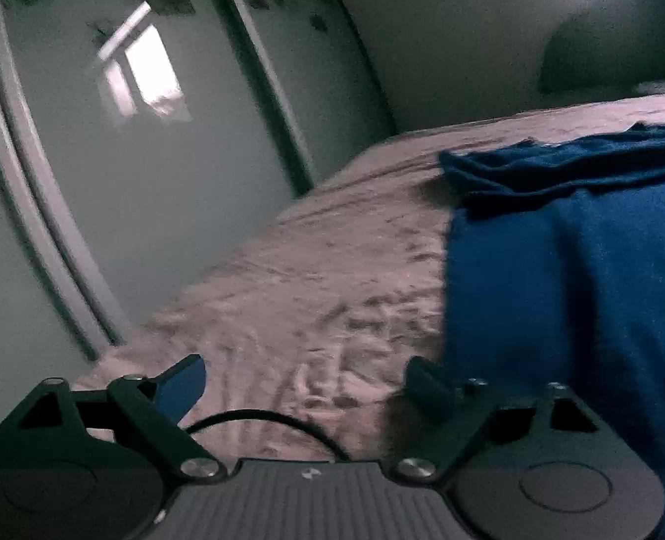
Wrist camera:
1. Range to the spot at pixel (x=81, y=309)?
The distance from the camera to the spot at pixel (x=81, y=309) is 52.9 cm.
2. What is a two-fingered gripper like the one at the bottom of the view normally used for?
It is normally used for grasping and holding objects.
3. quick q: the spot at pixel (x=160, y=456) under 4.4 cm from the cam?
No.
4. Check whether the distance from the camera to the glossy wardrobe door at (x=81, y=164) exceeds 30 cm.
Yes.
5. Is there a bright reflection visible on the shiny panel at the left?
Yes, a bright window-like reflection shows on the panel.
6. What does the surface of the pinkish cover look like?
It looks wrinkled, with many uneven creases and bumps.
